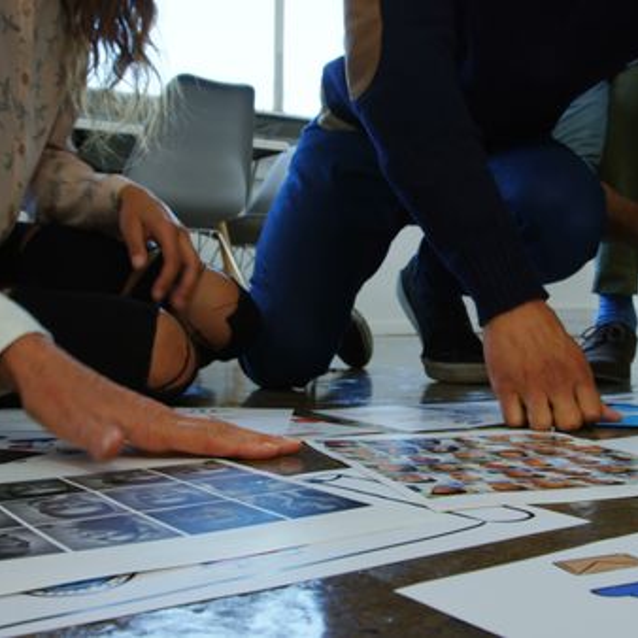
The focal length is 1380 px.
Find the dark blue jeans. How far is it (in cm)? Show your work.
Pixel: (363, 231)
Edges: (253, 284), (589, 174)
Span in the image = sqrt((589 - 253)^2 + (284 - 174)^2) = 354 px
Real span ≈ 43.4 cm
Distance = focal length * real span / span in the image = 1380 * 43.4 / 354 = 169.2 cm
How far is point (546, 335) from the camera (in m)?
1.229
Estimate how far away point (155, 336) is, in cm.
149.2
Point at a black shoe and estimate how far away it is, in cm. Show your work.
Pixel: (442, 331)
Edges: (404, 267), (474, 384)
Span in the image = sqrt((474 - 404)^2 + (384 - 267)^2) = 136 px
Real span ≈ 19.7 cm
Distance = focal length * real span / span in the image = 1380 * 19.7 / 136 = 199.9 cm
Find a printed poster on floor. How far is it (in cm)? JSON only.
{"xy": [514, 469], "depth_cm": 106.4}
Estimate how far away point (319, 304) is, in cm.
171.5
